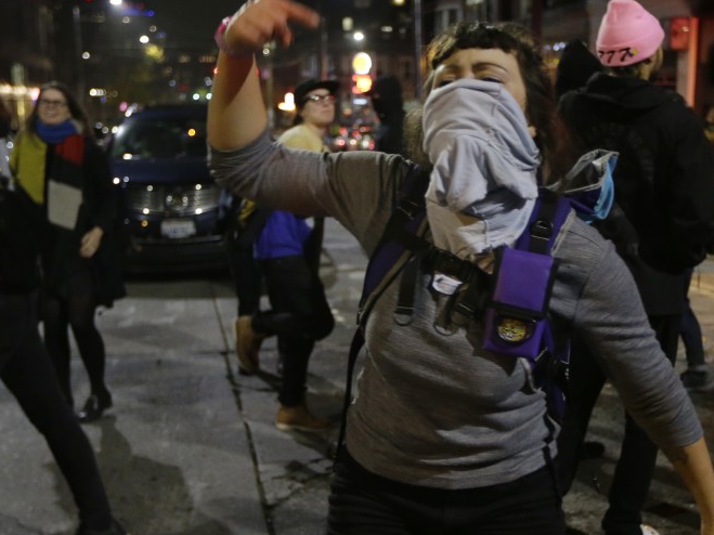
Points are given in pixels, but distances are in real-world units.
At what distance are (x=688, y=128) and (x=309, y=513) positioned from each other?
2230mm

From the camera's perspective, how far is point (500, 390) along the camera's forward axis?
185 centimetres

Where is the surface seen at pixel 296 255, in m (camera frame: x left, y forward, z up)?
(0.34, 5.11, 0.07)

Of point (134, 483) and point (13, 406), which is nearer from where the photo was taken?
point (134, 483)

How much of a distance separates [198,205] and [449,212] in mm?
8541

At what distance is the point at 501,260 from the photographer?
175cm

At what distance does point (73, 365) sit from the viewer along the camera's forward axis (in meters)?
6.36

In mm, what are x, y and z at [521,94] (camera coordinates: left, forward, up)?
(-360, 1974, 378)

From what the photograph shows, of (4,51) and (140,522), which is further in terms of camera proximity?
(4,51)

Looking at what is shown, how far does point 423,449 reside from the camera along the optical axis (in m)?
1.88

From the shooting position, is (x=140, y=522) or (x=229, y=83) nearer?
(x=229, y=83)

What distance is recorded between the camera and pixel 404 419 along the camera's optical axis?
6.22ft

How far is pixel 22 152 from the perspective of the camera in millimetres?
4902

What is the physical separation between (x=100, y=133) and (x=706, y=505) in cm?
1086

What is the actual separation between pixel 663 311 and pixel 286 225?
232 centimetres

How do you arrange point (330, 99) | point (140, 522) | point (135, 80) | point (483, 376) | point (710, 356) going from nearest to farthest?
point (483, 376), point (140, 522), point (330, 99), point (710, 356), point (135, 80)

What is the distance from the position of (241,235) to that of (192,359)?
1738 mm

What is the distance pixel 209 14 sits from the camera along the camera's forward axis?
2.55 m

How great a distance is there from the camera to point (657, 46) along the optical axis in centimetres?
344

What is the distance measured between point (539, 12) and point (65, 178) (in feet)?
62.8

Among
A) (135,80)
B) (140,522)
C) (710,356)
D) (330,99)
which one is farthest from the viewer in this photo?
(135,80)

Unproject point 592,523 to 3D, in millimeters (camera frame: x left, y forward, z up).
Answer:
(-1000, 3823, -1090)

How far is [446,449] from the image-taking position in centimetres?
187
